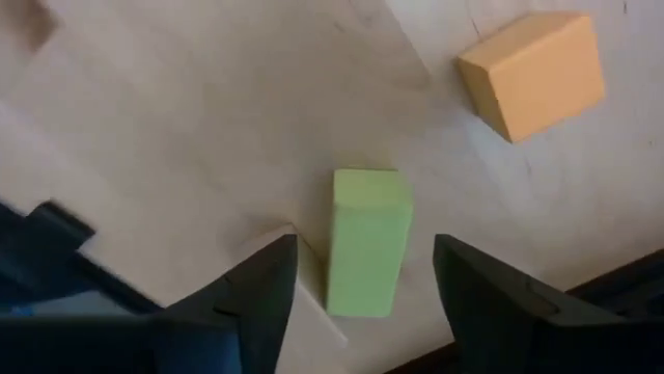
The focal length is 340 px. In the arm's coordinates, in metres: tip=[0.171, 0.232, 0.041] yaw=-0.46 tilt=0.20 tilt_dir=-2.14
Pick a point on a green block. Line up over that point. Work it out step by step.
Green block: at (371, 191)
Going straight down, the gripper lands at: (363, 210)
Offset right in the image ≈ 0.004 m
Offset up in the image ≈ 0.002 m
Image right, in the arm's axes = (cos(yaw), sin(yaw)) = (cos(-0.46), sin(-0.46)) = (0.896, -0.444)
Image up, in the arm's axes = (-sin(yaw), cos(yaw)) = (0.444, 0.896)
Move = offset right × image right + offset up × image up = 0.004 × (0.896, -0.444) + 0.002 × (0.444, 0.896) = (0.004, 0.000) m
Goal = tip + move = (0.171, 0.232) + (0.004, 0.000) = (0.175, 0.232) m
Distance to move = √(0.004² + 0.000²) = 0.004 m
Lined up before the move (within 0.02 m)? 0.004 < 0.02, so yes
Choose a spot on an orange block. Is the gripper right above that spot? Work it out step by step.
Orange block: at (531, 69)
Going straight down, the gripper lands at: (363, 210)
Offset right in the image ≈ 0.048 m
Offset up in the image ≈ 0.051 m
Image right, in the arm's axes = (cos(yaw), sin(yaw)) = (cos(-0.46), sin(-0.46)) = (0.896, -0.444)
Image up, in the arm's axes = (-sin(yaw), cos(yaw)) = (0.444, 0.896)
Move = offset right × image right + offset up × image up = 0.048 × (0.896, -0.444) + 0.051 × (0.444, 0.896) = (0.066, 0.024) m
Goal = tip + move = (0.171, 0.232) + (0.066, 0.024) = (0.237, 0.256) m
Distance to move = √(0.066² + 0.024²) = 0.070 m
Lined up (within 0.02 m)? 0.070 ≥ 0.02, so no
